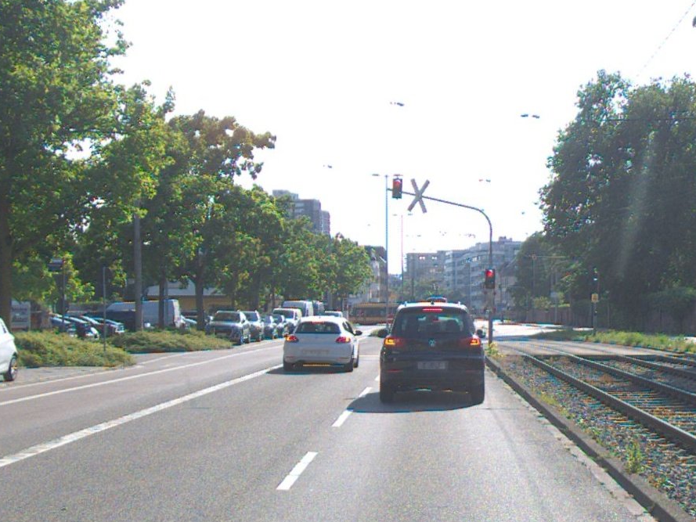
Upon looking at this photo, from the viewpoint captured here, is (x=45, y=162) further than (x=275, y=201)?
No

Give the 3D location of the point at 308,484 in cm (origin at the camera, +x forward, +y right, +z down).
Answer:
(1097, -34, 185)

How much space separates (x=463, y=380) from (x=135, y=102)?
20866mm

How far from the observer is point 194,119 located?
227ft

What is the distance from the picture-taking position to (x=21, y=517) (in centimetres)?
922

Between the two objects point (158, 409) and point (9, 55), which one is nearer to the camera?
point (158, 409)

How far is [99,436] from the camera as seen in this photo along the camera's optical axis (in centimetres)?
1534

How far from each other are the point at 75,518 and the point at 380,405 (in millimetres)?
11744

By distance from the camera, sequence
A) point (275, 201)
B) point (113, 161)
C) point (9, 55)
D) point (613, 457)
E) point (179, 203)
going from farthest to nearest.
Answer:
point (275, 201), point (179, 203), point (113, 161), point (9, 55), point (613, 457)

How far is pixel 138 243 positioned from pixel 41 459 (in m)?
45.0

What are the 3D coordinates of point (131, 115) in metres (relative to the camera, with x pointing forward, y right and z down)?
(40.18, -6.68, -4.30)

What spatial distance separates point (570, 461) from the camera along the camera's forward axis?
12.6 meters

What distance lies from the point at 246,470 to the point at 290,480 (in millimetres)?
896

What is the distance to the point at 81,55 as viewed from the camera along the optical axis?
3642 centimetres

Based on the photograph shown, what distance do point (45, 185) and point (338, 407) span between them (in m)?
19.7

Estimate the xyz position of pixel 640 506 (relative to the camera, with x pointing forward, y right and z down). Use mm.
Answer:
(9701, 2288, 1834)

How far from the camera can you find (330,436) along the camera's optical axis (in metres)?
15.3

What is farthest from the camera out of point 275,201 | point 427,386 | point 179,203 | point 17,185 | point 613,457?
point 275,201

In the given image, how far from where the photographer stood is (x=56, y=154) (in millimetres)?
38251

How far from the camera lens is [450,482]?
10.9 m

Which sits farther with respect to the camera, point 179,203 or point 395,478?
point 179,203

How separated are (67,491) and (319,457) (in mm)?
3090

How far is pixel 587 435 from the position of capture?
1456 cm
